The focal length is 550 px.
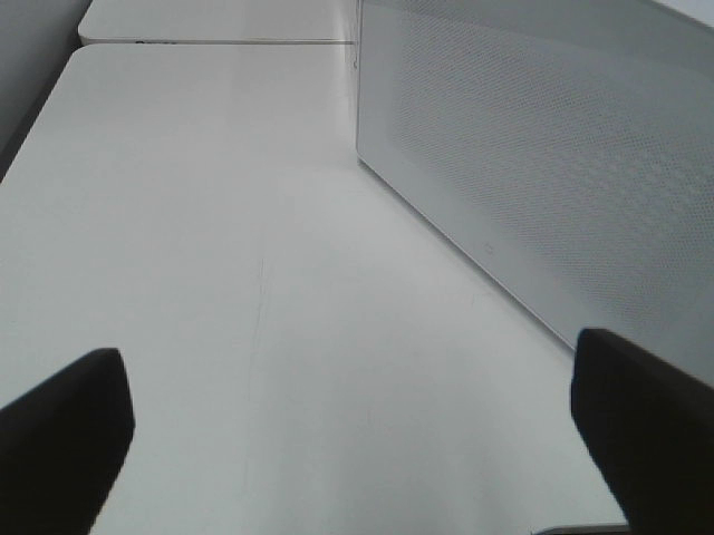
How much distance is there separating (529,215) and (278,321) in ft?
0.668

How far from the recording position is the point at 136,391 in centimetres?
39.1

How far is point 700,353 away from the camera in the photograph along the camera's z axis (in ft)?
1.032

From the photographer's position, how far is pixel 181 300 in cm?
44.2

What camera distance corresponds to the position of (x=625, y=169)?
0.306 m

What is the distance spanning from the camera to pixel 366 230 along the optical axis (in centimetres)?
49.5

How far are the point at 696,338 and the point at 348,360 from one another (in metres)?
0.221

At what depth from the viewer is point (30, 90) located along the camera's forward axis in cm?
65.4

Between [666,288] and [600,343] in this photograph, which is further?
[666,288]

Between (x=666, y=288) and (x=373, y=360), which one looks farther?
(x=373, y=360)

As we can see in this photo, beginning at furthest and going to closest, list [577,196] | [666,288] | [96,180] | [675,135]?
[96,180]
[577,196]
[666,288]
[675,135]

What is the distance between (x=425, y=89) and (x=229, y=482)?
1.003ft

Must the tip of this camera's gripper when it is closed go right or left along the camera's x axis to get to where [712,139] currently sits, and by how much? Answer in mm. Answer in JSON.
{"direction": "right", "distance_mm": 167}

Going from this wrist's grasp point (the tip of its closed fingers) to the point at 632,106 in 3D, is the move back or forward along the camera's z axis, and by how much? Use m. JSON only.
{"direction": "forward", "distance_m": 0.166}

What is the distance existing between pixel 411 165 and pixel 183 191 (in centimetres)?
21.8

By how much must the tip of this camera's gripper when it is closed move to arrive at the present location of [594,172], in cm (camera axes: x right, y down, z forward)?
(14.0, -7.3, 20.3)

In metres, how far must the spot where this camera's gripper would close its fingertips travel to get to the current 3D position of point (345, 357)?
0.294

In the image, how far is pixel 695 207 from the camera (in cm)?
28.1

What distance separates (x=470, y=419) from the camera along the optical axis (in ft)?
1.243

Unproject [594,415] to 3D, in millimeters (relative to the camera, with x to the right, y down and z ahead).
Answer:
(49, 35, 114)

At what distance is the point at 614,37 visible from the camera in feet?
0.916

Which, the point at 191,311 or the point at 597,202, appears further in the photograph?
the point at 191,311

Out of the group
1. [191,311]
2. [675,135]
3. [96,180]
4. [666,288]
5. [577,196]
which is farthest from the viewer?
[96,180]

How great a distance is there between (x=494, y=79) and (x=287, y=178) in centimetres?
24.3

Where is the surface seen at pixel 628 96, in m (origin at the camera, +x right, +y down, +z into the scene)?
(0.141, -0.076, 0.287)

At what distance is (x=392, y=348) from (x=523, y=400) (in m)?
0.099

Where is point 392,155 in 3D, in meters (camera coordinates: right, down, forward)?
(0.034, -0.079, 0.497)
